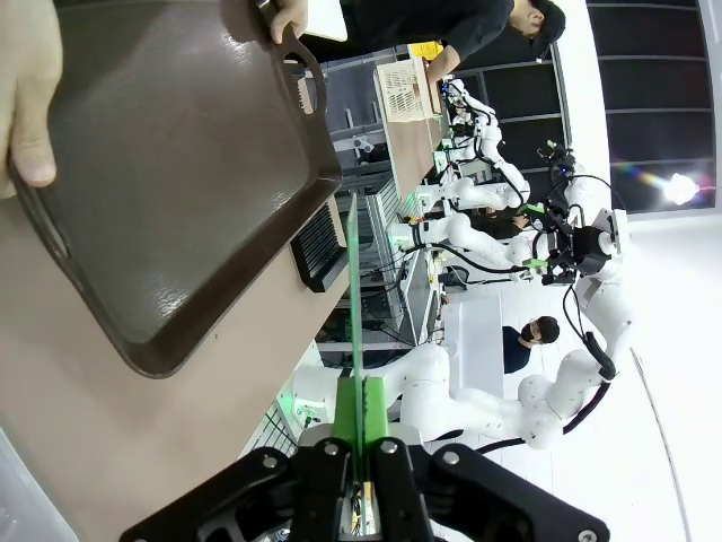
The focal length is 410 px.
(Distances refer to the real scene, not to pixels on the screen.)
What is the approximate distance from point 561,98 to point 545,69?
47.9cm

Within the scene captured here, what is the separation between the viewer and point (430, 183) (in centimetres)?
296.4

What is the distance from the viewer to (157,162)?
0.34m

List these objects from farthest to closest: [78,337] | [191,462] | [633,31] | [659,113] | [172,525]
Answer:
1. [659,113]
2. [633,31]
3. [191,462]
4. [78,337]
5. [172,525]

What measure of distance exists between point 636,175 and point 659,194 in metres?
0.49

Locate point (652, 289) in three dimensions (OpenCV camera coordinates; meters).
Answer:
(3.329, 0.160, 3.831)

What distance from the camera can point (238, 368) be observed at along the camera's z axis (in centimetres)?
63.0

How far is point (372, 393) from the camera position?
133 millimetres

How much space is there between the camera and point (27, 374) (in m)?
0.29

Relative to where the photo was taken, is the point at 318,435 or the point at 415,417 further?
the point at 415,417

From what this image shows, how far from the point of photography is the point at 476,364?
2.27 meters

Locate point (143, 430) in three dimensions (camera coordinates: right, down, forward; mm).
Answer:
(-270, 192, 430)

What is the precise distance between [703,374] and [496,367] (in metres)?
2.43

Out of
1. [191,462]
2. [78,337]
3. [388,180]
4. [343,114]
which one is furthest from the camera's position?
[343,114]

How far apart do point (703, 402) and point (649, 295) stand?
1.61 m

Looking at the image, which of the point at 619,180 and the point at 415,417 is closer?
the point at 415,417

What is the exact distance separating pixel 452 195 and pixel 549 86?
3789mm

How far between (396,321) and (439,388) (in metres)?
1.24

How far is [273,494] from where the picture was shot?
3.64 inches

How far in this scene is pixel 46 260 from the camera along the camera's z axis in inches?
13.00

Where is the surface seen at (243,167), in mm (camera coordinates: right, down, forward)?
(-136, -124, 444)

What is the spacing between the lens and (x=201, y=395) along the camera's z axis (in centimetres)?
54.0

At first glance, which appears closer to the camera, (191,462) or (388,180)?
(191,462)
